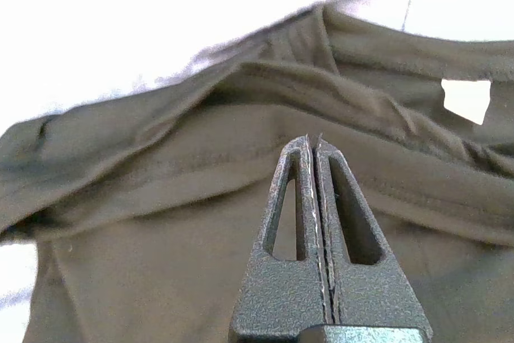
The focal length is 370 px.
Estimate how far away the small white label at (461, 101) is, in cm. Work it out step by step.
Real size ≈ 2.5 cm
Endpoints: (444, 101), (489, 103)
Size in the image = √((489 − 444)² + (103 − 101)²) = 45 px
Distance from the camera = focal length × real size / size in the image = 370 × 2.5 / 45 = 20.6 cm
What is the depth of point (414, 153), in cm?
19.0
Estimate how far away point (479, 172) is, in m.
0.193
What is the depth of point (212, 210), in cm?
19.8
